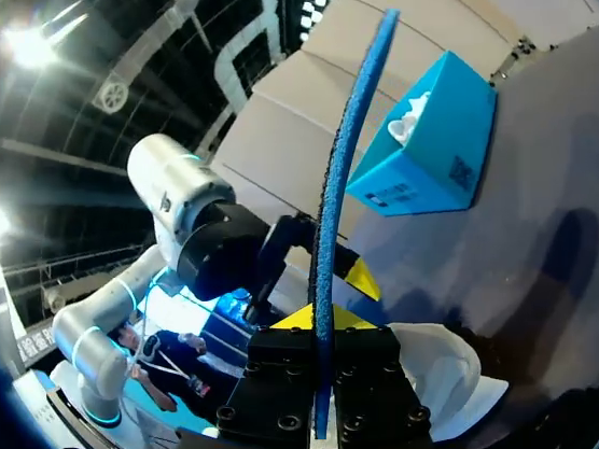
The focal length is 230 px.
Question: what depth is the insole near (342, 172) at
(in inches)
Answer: 3.1 inches

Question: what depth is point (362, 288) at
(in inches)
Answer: 7.1 inches

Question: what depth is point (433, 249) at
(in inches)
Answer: 12.6 inches

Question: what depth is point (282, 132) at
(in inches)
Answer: 68.6 inches

